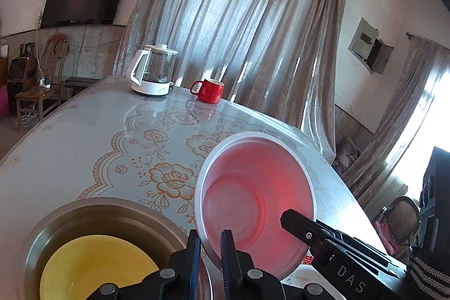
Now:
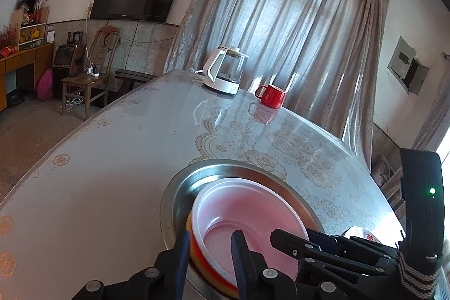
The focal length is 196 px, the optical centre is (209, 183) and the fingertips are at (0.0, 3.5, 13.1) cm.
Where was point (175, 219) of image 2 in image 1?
[29, 281]
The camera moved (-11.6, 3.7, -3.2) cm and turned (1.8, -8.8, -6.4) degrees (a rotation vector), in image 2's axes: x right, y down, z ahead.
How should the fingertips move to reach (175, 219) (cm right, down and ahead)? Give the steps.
In image 1: (29, 281)
Lens distortion: too large to triangulate
Depth ≈ 14.8 cm
Right of the camera = (x - centre x) * depth / focal length = (175 - 209) * 14.8 / 196 = -2.6 cm
Down from the camera = (y - centre y) * depth / focal length = (219 - 183) * 14.8 / 196 = 2.7 cm
Offset = (right, down, depth) - fingertips = (-2.6, 2.7, 14.8) - (0.0, 3.5, 13.1) = (-2.6, -0.8, 1.7) cm
Between the fingers? no
